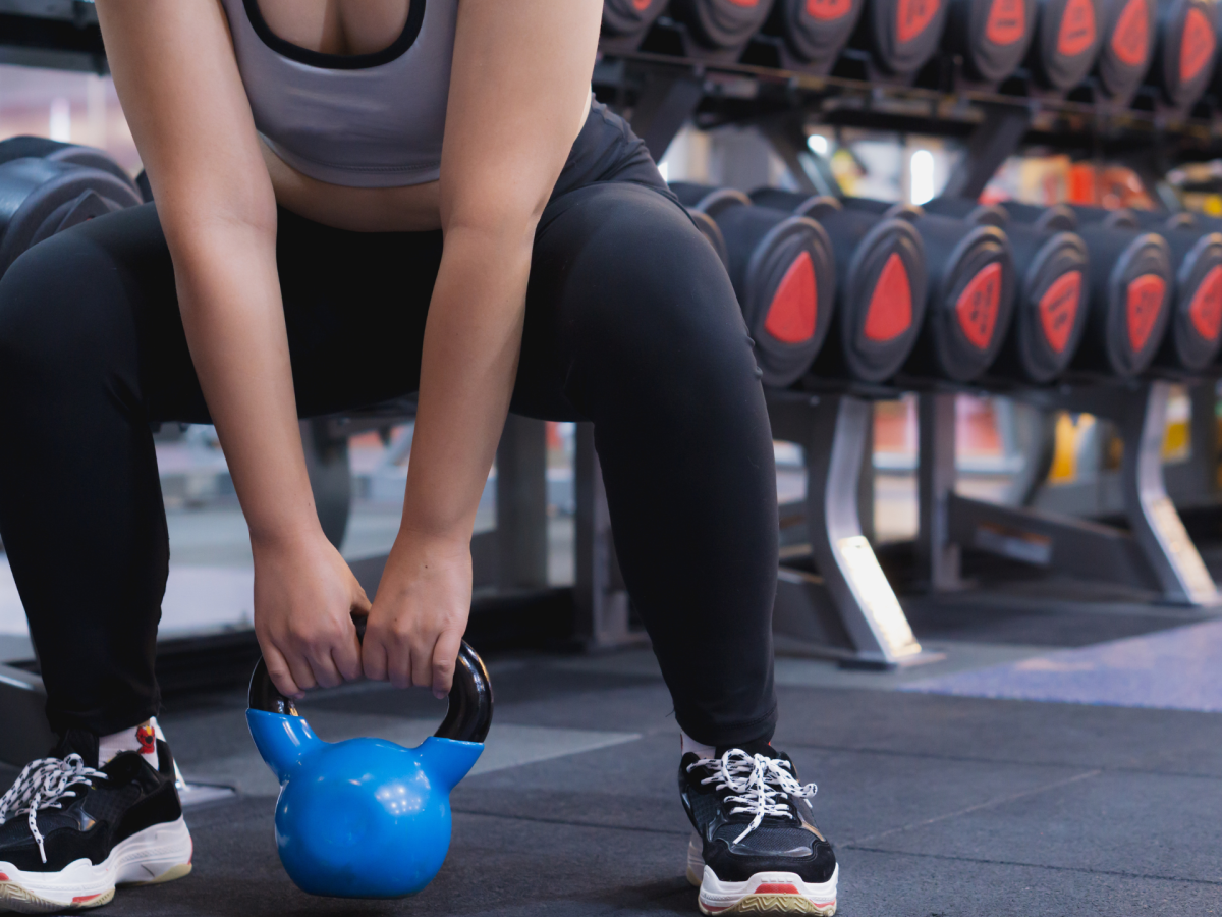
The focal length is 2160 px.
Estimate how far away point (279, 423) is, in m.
1.512
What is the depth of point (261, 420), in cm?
150.7
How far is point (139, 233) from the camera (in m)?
1.640
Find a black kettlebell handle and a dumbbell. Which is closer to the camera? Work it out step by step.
Black kettlebell handle: at (457, 715), depth ≈ 153.4 cm
Dumbbell: at (774, 277), depth ≈ 256.7 cm
Compare the depths: 153.4 < 256.7
Closer to the camera: black kettlebell handle
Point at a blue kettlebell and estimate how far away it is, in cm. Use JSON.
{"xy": [368, 791], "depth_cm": 148.6}
